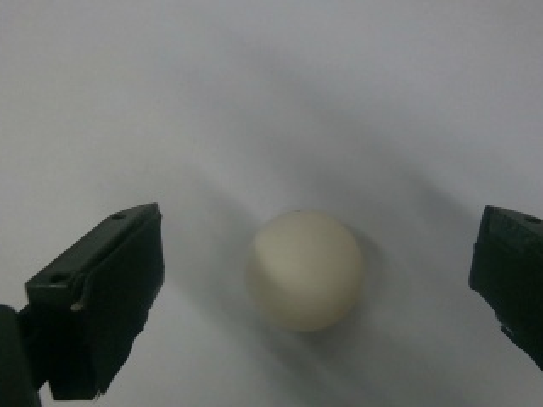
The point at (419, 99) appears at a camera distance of 6.3 inches.
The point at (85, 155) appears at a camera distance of 6.4 inches.
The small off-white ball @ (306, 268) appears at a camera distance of 4.3 inches.
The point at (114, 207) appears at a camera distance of 6.1 inches.
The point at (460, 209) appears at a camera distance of 5.8 inches.
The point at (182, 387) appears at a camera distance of 5.4 inches.
